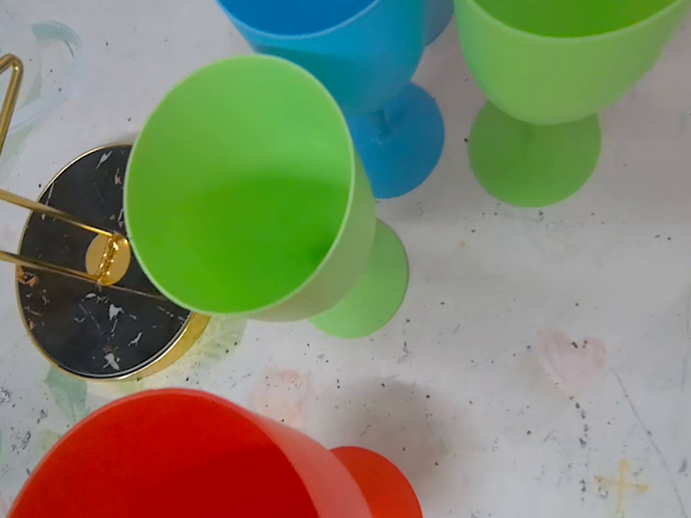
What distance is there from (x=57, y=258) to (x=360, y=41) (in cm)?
28.5

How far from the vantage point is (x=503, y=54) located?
17.3 cm

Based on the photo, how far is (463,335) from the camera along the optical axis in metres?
0.305

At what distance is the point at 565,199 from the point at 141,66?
31.8cm

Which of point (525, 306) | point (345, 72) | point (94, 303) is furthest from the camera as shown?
point (94, 303)

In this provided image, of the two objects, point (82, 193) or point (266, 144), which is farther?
point (82, 193)

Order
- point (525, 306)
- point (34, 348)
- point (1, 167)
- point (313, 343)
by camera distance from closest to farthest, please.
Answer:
point (525, 306) < point (313, 343) < point (34, 348) < point (1, 167)

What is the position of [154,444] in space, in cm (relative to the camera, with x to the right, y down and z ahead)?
(-4.8, 4.4, 12.7)

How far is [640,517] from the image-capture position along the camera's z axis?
265mm

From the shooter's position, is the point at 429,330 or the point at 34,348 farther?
the point at 34,348

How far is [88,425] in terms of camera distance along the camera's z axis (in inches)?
4.53

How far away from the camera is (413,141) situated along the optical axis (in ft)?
1.094

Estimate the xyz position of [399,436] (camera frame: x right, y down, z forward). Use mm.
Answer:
(32, 101, 302)

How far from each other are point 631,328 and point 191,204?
23.9cm

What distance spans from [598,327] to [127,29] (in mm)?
391

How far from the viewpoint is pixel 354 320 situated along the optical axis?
1.056ft

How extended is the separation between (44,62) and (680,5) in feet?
1.459

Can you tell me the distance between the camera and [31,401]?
36.9 cm

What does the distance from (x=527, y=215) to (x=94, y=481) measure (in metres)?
0.263

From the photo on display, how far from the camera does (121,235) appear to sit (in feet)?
1.158

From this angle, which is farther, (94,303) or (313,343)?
(94,303)

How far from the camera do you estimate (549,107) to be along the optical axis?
0.195 meters

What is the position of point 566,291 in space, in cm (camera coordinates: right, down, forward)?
(12.6, 1.9, 29.6)
